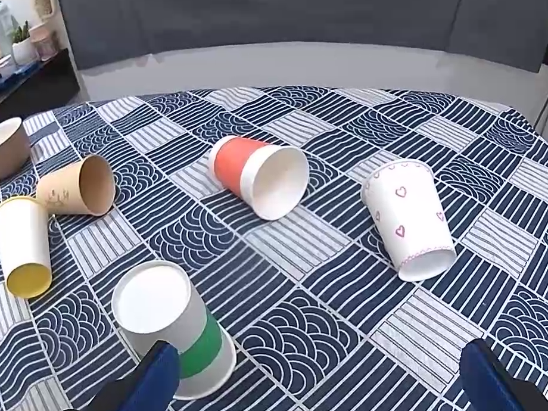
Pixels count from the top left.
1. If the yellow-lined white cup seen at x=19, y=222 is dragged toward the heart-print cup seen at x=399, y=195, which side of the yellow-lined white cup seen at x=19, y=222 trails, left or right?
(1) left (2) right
(1) left
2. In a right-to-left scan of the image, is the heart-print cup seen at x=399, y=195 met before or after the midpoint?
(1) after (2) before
(2) before
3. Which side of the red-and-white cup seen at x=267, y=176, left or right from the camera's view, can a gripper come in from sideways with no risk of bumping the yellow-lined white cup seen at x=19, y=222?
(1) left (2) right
(2) right
